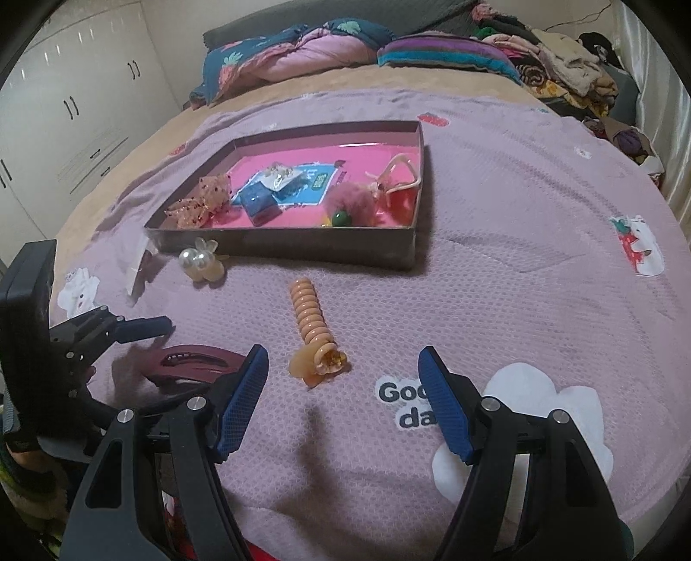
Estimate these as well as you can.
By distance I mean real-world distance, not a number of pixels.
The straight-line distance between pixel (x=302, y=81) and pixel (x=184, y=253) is 104.9 cm.
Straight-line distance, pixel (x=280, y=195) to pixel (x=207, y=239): 10.1 cm.
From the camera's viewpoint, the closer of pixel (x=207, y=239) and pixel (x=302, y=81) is pixel (x=207, y=239).
